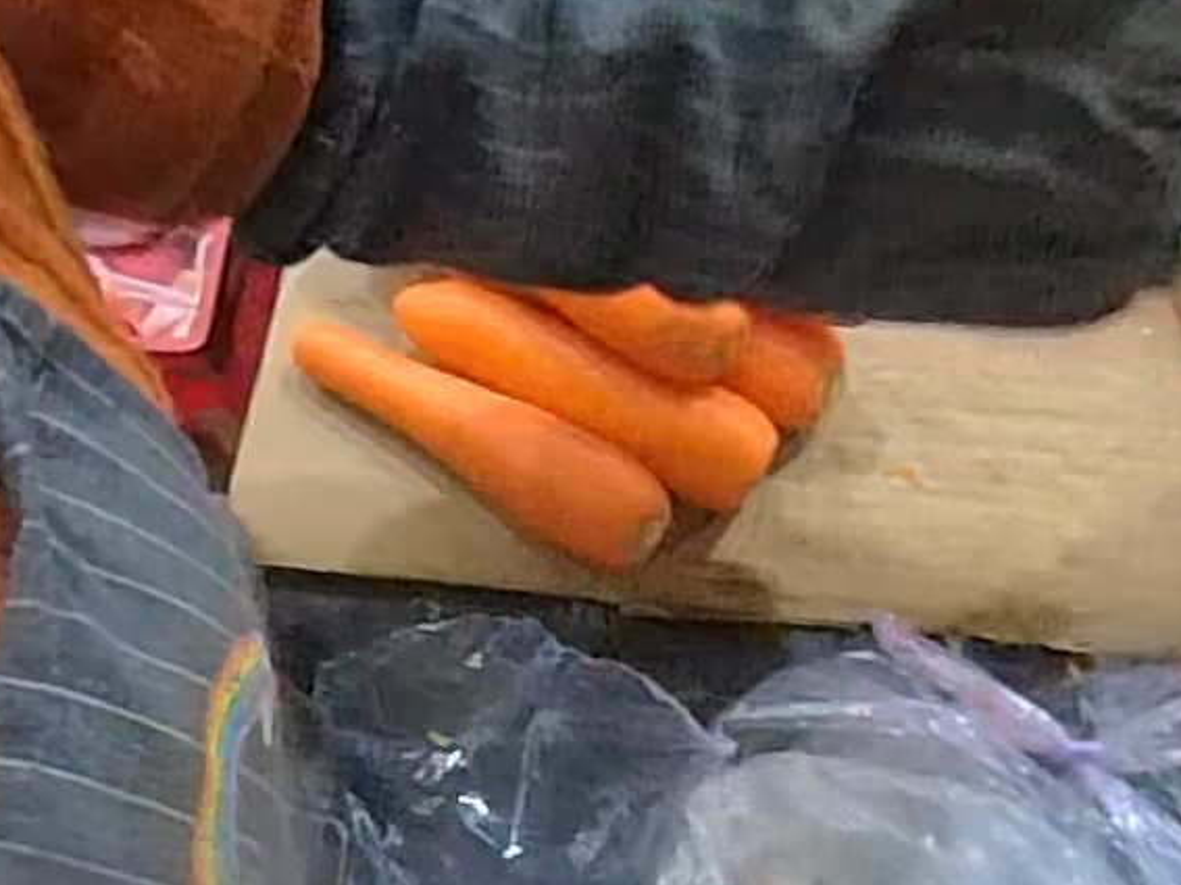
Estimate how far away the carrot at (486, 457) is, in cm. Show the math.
Edges: (293, 354), (661, 538)
Actual size ≈ 15.3 cm
Size in pixels = √((661 − 293)² + (538 − 354)²) = 411 px
Focal length ≈ 1270 px
Distance from the camera = focal length × actual size / size in pixels = 1270 × 15.3 / 411 = 47.3 cm
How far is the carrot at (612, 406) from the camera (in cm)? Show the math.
Edges: (409, 286), (762, 479)
Actual size ≈ 15.2 cm
Size in pixels = √((762 − 409)² + (479 − 286)²) = 402 px
Distance from the camera = focal length × actual size / size in pixels = 1270 × 15.2 / 402 = 48.0 cm
